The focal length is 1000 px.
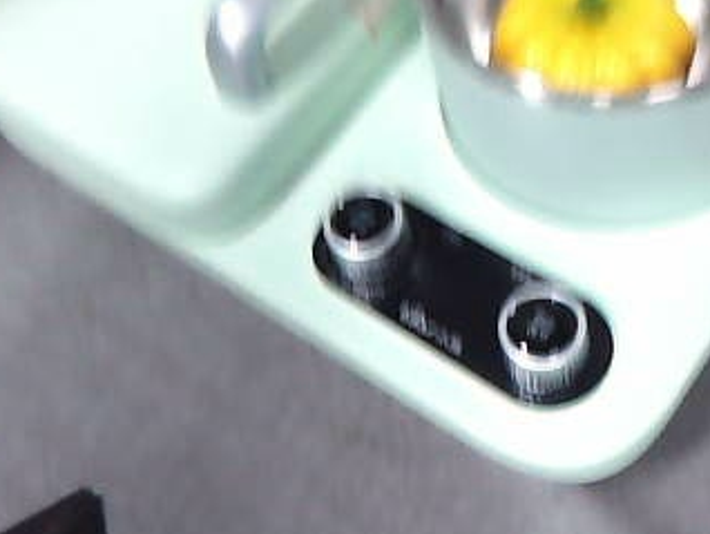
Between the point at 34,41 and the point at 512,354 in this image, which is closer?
the point at 512,354

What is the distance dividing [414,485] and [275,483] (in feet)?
0.20

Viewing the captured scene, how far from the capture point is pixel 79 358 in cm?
48.5

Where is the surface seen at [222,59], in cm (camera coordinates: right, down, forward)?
(-5.2, -8.1, 40.3)

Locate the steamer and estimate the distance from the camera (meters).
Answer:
(615,148), 0.340 meters

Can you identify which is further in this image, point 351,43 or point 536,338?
point 351,43

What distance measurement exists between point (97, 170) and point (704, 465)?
0.28 metres

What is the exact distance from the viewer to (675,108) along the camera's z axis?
321 millimetres

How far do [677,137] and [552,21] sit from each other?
0.08 meters

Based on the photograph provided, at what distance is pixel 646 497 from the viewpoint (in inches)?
15.61

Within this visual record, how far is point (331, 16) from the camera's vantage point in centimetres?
42.7

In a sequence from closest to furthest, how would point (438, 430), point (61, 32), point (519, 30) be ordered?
point (519, 30), point (438, 430), point (61, 32)

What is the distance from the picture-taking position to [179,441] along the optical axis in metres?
0.45

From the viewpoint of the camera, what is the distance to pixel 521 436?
1.197 feet

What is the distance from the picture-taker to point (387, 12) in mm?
438

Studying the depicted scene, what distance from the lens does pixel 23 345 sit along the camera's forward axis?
0.49 meters

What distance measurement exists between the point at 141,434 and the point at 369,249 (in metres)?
0.15

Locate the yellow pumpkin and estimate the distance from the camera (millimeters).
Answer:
(592, 14), 377 millimeters

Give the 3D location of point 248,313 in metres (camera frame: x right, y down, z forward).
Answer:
(-0.049, 0.022, 0.477)
